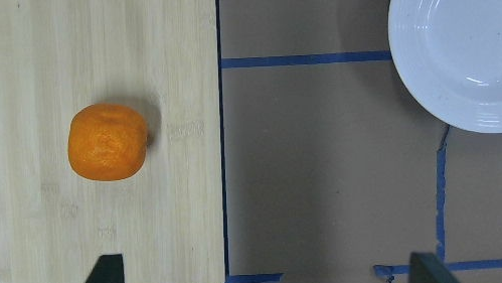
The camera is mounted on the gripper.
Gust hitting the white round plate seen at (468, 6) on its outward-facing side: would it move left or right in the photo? Left
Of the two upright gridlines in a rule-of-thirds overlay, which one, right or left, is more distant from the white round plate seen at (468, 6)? Left
